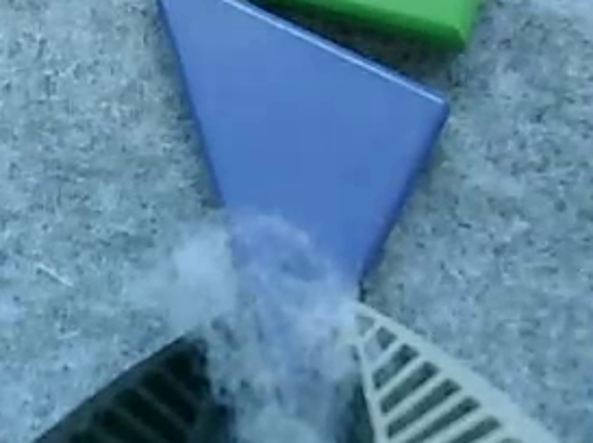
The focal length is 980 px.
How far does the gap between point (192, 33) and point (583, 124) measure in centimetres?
5.5

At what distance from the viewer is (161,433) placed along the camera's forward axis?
108 mm

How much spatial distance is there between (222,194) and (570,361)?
52mm

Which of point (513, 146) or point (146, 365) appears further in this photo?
point (513, 146)

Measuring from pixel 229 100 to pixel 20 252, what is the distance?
1.49 inches

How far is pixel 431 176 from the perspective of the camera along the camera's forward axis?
0.136m

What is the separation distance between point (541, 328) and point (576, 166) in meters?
0.023

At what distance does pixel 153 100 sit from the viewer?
0.464ft

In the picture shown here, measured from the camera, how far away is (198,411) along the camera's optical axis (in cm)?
11.2

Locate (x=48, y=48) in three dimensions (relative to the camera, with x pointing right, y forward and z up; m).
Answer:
(-0.036, 0.144, 0.025)

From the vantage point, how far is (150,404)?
11.0 centimetres

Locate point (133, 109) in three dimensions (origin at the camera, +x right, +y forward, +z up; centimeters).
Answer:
(-2.4, 14.1, 1.6)

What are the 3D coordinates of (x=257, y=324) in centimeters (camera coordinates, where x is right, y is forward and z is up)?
(-0.5, 11.9, -1.2)

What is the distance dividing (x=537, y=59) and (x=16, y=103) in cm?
7.5

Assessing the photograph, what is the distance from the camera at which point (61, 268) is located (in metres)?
0.140

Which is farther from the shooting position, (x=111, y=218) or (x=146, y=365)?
(x=111, y=218)

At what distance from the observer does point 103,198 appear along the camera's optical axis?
14.1 cm

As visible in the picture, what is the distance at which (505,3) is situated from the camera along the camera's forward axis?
13.8 cm

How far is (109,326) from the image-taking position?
13.8 centimetres
